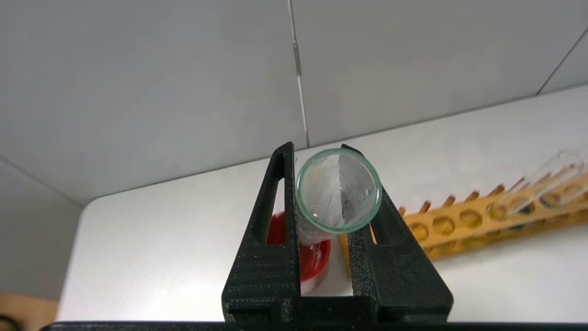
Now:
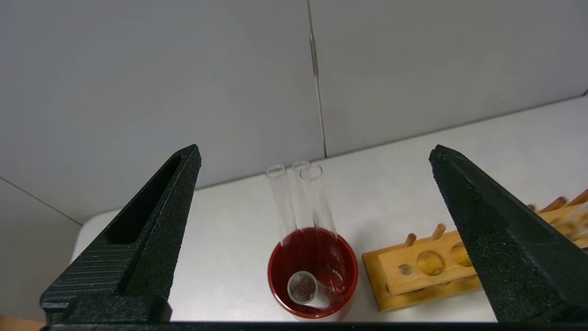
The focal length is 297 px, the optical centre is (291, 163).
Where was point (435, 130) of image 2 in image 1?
[411, 123]
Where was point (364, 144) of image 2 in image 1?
[343, 135]
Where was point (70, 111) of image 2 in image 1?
[76, 105]
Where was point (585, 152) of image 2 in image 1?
[533, 144]
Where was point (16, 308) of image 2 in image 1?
[19, 285]
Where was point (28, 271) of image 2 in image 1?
[31, 250]
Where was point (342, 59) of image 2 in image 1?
[321, 60]
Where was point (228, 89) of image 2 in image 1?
[220, 86]
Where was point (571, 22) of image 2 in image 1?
[522, 31]
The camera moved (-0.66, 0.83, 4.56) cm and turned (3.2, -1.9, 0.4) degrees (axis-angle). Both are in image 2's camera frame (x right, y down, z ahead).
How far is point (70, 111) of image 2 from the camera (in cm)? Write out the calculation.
Match in image 1: (76, 105)
Lens distortion: small
Corrected for the turn = (76, 105) rotated by (-3.2, 1.9, -0.4) degrees = (92, 125)
Parallax in x = 92 - 70 = 22 px
Pixels from centre = 92 - 291 = -199 px
Depth = (focal length × move right - pixels from centre × move ahead) / parallax = (297 × (-0.66) - (-199) × 4.56) / 22 = (-196.02 - (-907.44)) / 22 = 711.42 / 22 = 32.3 cm
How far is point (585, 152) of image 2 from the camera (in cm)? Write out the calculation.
Match in image 1: (533, 144)
Lens distortion: small
Corrected for the turn = (533, 144) rotated by (-3.2, 1.9, -0.4) degrees = (549, 159)
Parallax in x = 549 - 585 = -36 px
Pixels from centre = 549 - 291 = 258 px
Depth = (focal length × move right - pixels from centre × move ahead) / parallax = (297 × (-0.66) - 258 × 4.56) / (-36) = (-196.02 - 1176.48) / (-36) = -1372.5 / (-36) = 38.1 cm
